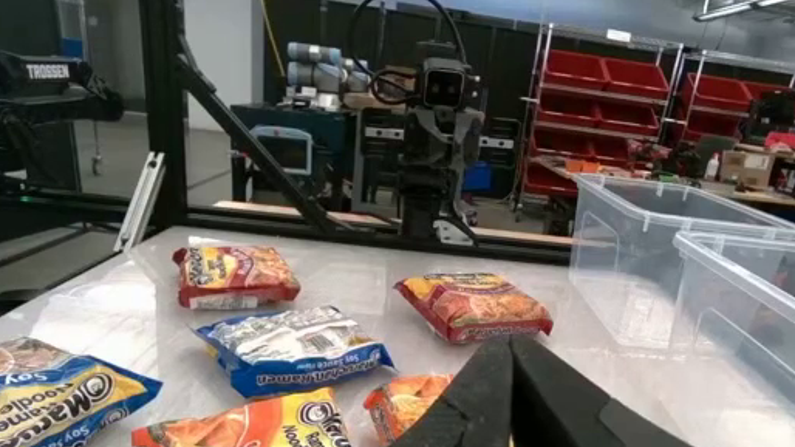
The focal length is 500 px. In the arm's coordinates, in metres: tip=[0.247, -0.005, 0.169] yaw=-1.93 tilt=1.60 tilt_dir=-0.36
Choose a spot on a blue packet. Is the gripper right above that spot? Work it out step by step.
Blue packet: pixel (296, 350)
Spot straight below the gripper: below the picture
Error right in the picture ~ -0.116 m
Error up in the picture ~ 0.248 m
Picture right, in the arm's axes = (cos(yaw), sin(yaw)) = (cos(-1.93), sin(-1.93)) = (-0.352, -0.936)
Picture up, in the arm's axes = (-sin(yaw), cos(yaw)) = (0.936, -0.352)
Move = error right * picture right + error up * picture up = -0.116 * (-0.352, -0.936) + 0.248 * (0.936, -0.352) = (0.273, 0.021) m
Target = tip + move = (0.247, -0.005) + (0.273, 0.021) = (0.520, 0.016) m
Distance to move = sqrt(0.273**2 + 0.021**2) = 0.274 m
Lined up (within 0.02 m)? 0.274 >= 0.02, so no
